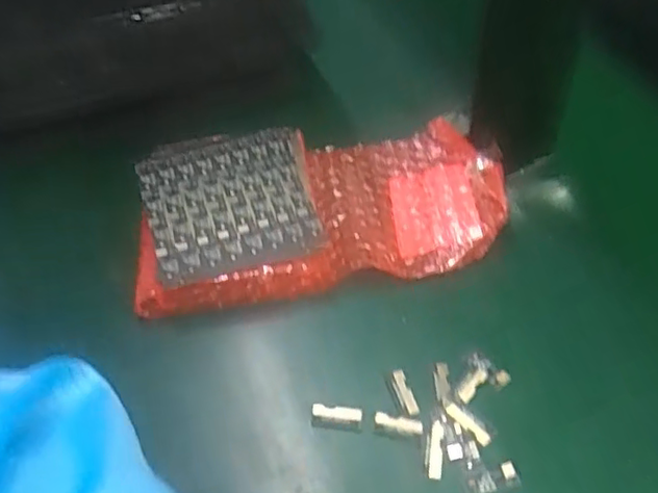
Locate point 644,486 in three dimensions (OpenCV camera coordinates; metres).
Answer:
(0.144, 0.109, 0.297)

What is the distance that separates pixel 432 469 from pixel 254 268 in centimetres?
13.9

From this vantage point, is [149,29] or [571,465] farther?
[149,29]

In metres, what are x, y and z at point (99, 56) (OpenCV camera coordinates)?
(-0.145, -0.120, 0.411)

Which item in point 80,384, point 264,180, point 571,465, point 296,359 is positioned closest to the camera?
point 80,384

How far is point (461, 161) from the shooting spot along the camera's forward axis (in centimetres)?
41.5

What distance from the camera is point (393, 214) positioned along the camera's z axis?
0.406 m

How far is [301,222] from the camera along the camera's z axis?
380 mm

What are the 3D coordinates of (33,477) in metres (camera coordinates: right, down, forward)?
(-0.106, 0.083, 0.234)

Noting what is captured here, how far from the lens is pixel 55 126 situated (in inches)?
17.01

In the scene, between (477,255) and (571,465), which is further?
(477,255)

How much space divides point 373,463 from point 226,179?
0.193m

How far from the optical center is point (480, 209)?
388 millimetres

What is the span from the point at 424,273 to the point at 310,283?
66 millimetres

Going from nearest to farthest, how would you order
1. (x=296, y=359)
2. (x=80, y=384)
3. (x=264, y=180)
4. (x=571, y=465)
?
(x=80, y=384)
(x=571, y=465)
(x=296, y=359)
(x=264, y=180)

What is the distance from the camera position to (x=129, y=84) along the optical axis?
431 millimetres

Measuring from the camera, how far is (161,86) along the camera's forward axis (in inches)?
17.35

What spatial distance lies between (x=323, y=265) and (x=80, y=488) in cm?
17.8

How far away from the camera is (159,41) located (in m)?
0.421

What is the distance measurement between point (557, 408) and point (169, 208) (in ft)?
0.798

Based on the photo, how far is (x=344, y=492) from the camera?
0.302 meters

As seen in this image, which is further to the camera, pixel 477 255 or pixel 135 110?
pixel 135 110

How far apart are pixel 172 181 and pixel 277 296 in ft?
0.340
